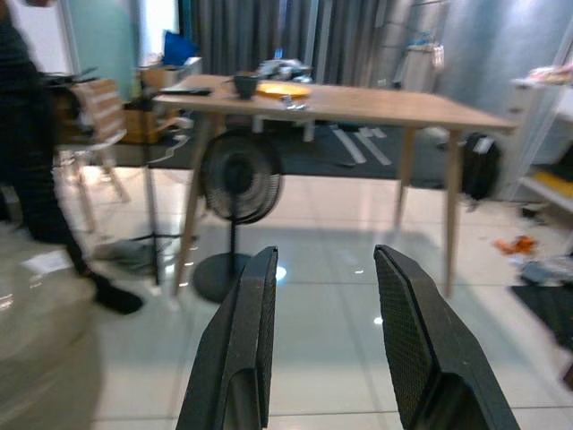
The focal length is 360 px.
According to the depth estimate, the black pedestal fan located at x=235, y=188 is 111 cm from the camera.
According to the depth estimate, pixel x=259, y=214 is 115 cm from the camera.
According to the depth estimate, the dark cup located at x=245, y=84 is 100 cm from the camera.
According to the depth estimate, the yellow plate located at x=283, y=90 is 116 cm from the camera.
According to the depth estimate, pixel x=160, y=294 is 122 cm from the camera.
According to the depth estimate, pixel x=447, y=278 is 131 cm from the camera.
